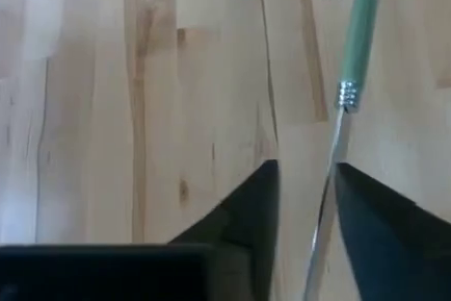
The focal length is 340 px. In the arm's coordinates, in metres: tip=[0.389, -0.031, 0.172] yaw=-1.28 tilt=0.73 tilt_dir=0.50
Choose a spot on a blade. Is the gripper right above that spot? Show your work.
Blade: at (320, 253)
Spot straight below the gripper: (328, 214)
Offset right in the picture: about -0.007 m
Offset up in the picture: about -0.028 m
Picture right, in the arm's axes = (cos(yaw), sin(yaw)) = (cos(-1.28), sin(-1.28)) = (0.287, -0.958)
Picture up, in the arm's axes = (-sin(yaw), cos(yaw)) = (0.958, 0.287)
Move = offset right * picture right + offset up * picture up = -0.007 * (0.287, -0.958) + (-0.028) * (0.958, 0.287) = (-0.029, -0.001) m
Goal = tip + move = (0.389, -0.031) + (-0.029, -0.001) = (0.360, -0.032) m
Distance to move = sqrt((-0.029)^2 + (-0.001)^2) = 0.029 m
Lined up (within 0.02 m)? 0.029 >= 0.02, so no
